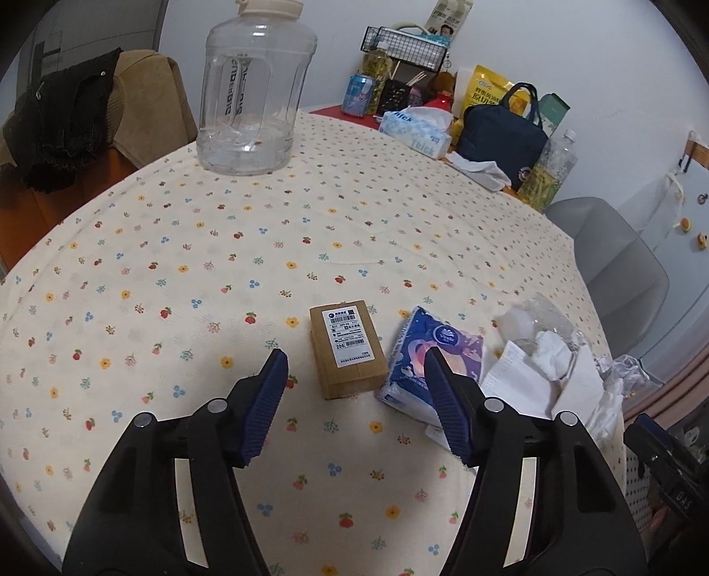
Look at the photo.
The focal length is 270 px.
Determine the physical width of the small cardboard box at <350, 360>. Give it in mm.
34
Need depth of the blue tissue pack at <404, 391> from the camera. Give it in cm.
13
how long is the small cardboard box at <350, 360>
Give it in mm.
48
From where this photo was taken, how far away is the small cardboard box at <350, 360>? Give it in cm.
13
